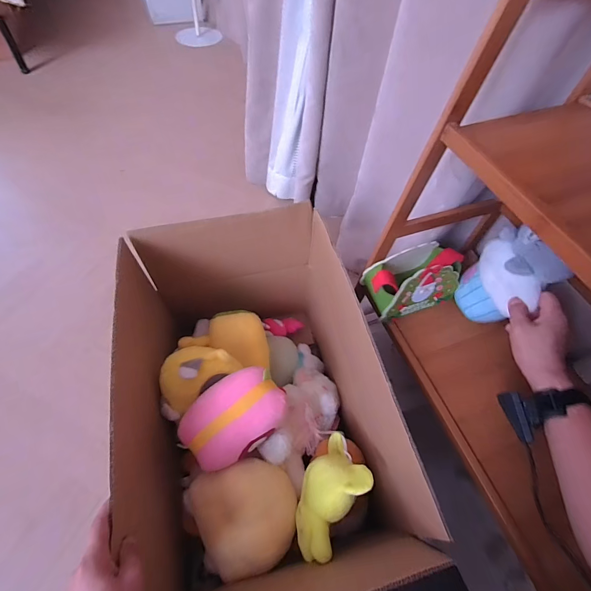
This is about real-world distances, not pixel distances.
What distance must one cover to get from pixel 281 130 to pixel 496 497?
3.778 feet

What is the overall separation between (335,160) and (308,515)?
0.986m

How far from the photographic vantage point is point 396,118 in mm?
720

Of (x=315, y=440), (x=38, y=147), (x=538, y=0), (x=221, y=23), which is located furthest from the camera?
(x=221, y=23)

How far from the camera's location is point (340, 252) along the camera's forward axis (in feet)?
3.808

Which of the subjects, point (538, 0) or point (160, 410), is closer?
point (538, 0)

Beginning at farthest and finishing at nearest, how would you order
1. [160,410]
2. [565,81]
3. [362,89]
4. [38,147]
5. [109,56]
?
1. [109,56]
2. [38,147]
3. [362,89]
4. [160,410]
5. [565,81]

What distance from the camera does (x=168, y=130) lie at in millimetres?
2024

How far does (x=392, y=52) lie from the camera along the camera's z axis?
0.647 meters

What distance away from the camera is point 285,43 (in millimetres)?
974

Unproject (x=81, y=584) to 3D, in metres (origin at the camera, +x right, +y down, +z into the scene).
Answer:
(-0.221, 0.298, 0.345)

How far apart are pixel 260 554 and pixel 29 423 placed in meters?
0.714

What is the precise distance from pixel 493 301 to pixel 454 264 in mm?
94

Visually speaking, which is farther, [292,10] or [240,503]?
[292,10]

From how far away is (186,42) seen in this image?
2.094 m

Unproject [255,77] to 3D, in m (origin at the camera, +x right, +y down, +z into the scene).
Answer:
(-0.130, -0.703, 1.078)

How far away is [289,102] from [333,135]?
0.195 meters

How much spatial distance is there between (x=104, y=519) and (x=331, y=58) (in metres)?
1.047

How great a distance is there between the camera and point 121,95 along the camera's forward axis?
190.2 cm

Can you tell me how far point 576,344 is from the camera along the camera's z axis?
59.8 cm

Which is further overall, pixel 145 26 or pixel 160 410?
pixel 145 26

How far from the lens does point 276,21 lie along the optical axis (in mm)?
946

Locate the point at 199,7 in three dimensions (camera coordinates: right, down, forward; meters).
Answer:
(-0.602, -1.814, 2.106)
